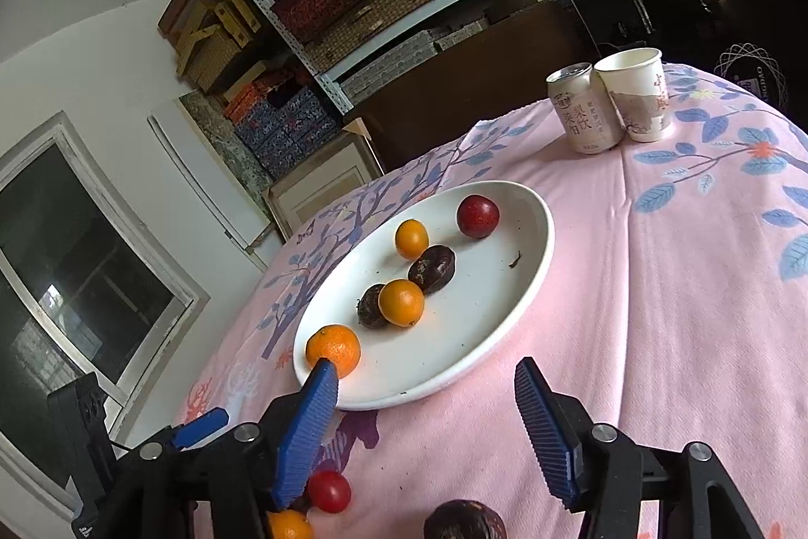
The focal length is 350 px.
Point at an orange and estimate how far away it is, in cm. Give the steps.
Position in the image: (335, 343)
Edge pixels: (309, 338), (359, 359)
Span in pixels = √((359 - 309)² + (359 - 338)²) = 54 px
Actual span ≈ 4.4 cm
Distance = focal length · actual span / span in pixels = 350 · 4.4 / 54 = 28.5 cm
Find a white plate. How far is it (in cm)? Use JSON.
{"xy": [468, 317], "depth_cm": 25.6}
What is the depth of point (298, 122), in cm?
136.6
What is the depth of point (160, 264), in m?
1.177
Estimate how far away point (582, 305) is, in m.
0.210
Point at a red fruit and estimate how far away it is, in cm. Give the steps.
Position in the image: (477, 214)
Edge pixels: (458, 208), (496, 226)
Span in pixels = √((496 - 458)² + (226 - 208)²) = 42 px
Actual span ≈ 3.7 cm
Distance = focal length · actual span / span in pixels = 350 · 3.7 / 42 = 30.8 cm
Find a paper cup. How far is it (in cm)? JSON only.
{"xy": [632, 75], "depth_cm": 23.7}
